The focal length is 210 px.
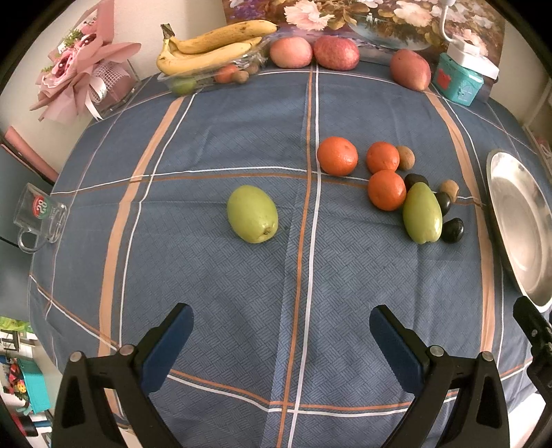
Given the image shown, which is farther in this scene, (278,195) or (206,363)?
(278,195)

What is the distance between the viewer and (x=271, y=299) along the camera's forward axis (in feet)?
0.524

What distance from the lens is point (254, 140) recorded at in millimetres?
211

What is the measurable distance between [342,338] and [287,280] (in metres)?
0.063

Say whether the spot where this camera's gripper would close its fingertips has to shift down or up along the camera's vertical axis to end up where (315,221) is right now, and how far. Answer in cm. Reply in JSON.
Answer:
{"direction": "up", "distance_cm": 5.2}

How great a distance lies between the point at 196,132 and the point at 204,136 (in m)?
0.018

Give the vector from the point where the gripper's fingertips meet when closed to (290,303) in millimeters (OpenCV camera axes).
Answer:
(9, 13, 27)

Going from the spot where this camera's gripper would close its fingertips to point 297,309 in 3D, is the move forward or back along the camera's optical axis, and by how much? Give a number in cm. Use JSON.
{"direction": "forward", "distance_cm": 2.4}

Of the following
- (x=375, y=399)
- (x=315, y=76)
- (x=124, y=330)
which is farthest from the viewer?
(x=315, y=76)

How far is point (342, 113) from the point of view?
8.37 inches

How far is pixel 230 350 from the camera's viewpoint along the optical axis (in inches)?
5.87

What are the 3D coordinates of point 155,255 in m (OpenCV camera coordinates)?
(-0.121, 0.014, 0.183)

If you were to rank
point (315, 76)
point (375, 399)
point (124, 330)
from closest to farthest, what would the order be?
point (375, 399) → point (124, 330) → point (315, 76)

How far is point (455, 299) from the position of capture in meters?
0.138

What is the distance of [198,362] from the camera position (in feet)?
0.483

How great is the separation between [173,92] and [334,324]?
41.4 cm

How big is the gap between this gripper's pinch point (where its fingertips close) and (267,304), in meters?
0.033

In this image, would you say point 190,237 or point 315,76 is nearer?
point 190,237

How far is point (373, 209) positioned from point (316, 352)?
130 millimetres

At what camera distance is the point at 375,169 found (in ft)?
0.561

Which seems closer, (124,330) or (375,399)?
(375,399)

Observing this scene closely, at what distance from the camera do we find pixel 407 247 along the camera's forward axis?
0.523 feet

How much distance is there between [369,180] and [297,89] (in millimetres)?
178

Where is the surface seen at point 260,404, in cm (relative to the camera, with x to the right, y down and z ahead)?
(-1.5, 13.0, 13.2)

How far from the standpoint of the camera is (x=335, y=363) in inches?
5.43

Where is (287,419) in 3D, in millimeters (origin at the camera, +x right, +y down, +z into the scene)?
(7, 143, 125)

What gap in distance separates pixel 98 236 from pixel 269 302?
0.785 ft
